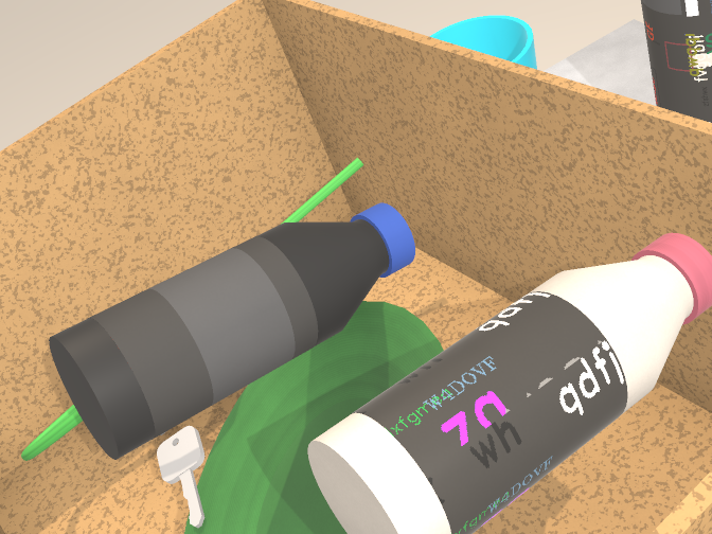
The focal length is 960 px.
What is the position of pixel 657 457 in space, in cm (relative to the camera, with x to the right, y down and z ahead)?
(13.8, 8.7, 43.7)

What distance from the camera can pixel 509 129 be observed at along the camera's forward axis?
43.1cm

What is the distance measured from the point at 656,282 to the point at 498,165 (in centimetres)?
15.6

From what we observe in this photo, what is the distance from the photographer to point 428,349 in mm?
361

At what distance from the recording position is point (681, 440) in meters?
0.44

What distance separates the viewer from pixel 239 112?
1.883 ft

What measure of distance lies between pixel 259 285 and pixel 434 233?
0.720 ft

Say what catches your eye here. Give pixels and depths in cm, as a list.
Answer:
- key [182, 467]: 45.6 cm
- bottle [223, 324]: 35.6 cm

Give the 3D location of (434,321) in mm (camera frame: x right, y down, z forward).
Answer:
(45, 31, 549)

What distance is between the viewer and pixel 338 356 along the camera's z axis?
0.41 metres

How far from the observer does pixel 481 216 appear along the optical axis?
1.658 ft

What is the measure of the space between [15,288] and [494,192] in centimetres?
26.6

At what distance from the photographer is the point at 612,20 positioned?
7.282ft

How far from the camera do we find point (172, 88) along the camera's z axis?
1.779 ft

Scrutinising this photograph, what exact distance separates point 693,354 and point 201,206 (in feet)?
0.98
